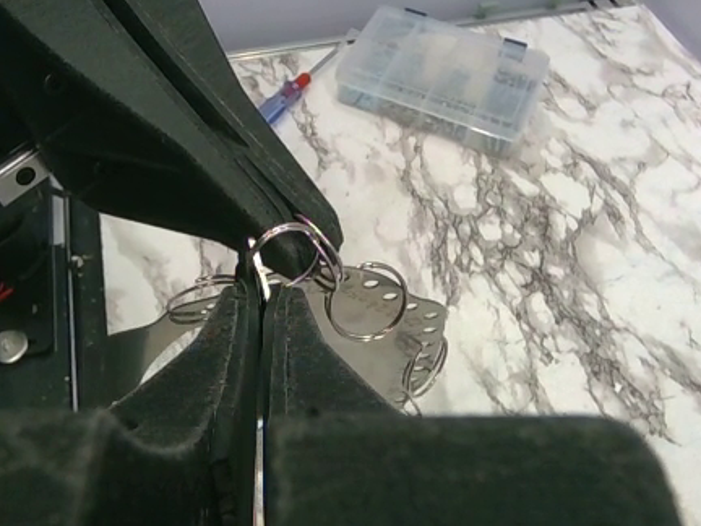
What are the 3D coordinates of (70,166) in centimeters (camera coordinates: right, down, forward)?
(-7.9, -2.7, 17.1)

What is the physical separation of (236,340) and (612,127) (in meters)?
0.69

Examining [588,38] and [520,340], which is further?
[588,38]

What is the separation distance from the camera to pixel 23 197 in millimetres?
459

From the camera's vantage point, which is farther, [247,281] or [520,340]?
[520,340]

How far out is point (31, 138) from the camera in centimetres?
17.6

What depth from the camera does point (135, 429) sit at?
70 millimetres

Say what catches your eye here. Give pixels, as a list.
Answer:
- keyring (296, 245)

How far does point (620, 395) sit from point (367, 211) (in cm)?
26.6

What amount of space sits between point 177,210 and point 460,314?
42.4 cm

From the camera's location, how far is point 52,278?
54.1 centimetres

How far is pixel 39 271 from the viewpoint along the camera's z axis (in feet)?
1.77

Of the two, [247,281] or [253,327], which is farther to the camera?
[247,281]

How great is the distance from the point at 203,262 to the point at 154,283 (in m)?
0.05

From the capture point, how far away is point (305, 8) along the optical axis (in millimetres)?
758

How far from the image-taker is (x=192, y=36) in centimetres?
14.4

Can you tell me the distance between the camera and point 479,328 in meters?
0.56

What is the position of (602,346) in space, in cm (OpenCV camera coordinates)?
(21.2, 7.0, 56.0)
